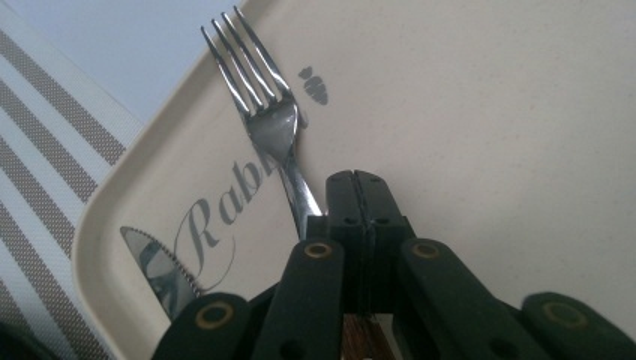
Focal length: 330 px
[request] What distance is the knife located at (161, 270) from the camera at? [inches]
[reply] around 5.3 inches
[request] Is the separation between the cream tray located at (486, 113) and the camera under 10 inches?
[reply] yes
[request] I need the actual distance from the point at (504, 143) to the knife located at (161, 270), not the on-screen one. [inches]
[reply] around 5.5 inches
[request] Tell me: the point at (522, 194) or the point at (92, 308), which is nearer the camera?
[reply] the point at (522, 194)
